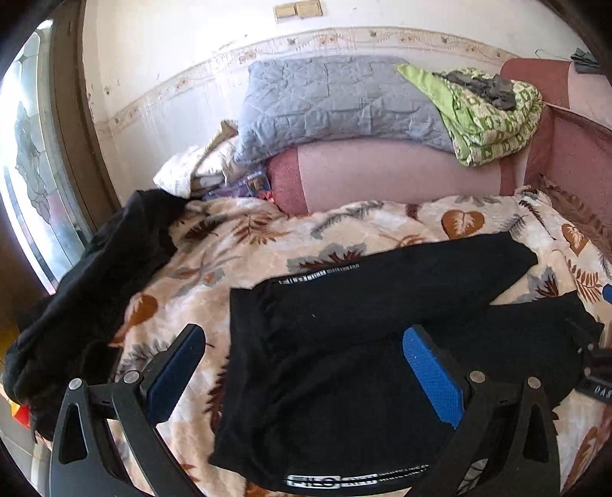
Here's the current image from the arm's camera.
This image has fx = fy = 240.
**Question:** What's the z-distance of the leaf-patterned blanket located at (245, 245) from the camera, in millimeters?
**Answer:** 487

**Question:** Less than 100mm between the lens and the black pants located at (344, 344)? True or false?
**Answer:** False

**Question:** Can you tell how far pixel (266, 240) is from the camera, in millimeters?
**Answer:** 506

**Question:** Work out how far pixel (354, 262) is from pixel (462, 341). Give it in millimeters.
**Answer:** 216

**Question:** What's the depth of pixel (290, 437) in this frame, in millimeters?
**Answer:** 168

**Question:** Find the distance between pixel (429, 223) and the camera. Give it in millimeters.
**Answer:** 450

